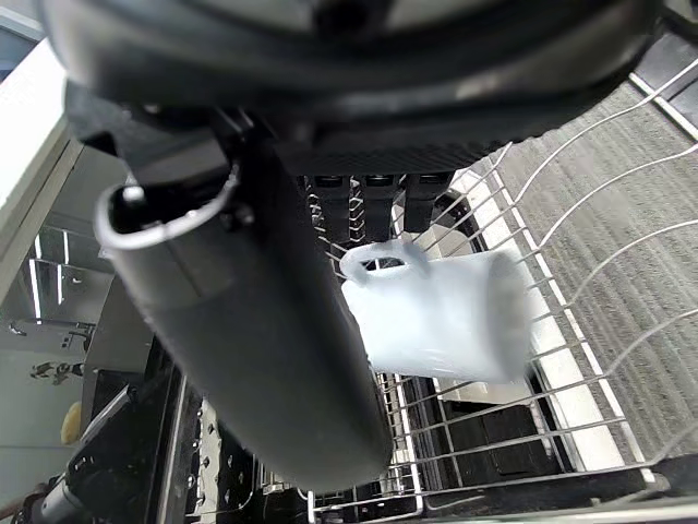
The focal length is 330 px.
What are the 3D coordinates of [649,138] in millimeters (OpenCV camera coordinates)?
(511, -225, 565)

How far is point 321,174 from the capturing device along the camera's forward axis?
0.080m

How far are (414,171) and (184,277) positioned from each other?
5.7 centimetres

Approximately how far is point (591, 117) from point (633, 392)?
1.708 feet

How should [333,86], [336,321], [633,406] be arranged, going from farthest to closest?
[633,406] → [336,321] → [333,86]

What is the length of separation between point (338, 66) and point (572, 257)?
71.4cm

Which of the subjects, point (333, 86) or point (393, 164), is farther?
point (393, 164)

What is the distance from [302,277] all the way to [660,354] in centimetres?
63.9

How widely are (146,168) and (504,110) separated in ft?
0.185

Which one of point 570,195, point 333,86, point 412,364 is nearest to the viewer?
point 333,86

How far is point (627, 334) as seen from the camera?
524 millimetres

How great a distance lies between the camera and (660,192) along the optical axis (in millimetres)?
534

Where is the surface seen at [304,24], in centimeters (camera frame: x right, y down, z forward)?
(-0.6, -3.0, 4.1)

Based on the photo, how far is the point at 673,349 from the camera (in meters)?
0.472

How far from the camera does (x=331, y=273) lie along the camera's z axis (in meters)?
0.072

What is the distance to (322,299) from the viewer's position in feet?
0.221

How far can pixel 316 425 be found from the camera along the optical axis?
0.075 meters

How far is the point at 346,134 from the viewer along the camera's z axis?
59 mm

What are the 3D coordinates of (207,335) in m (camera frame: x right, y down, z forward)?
(-0.026, 0.012, 0.058)

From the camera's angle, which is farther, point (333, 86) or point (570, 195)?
point (570, 195)

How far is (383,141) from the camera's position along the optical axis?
0.201 ft

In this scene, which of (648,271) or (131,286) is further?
(648,271)

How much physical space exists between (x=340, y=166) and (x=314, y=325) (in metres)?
0.037
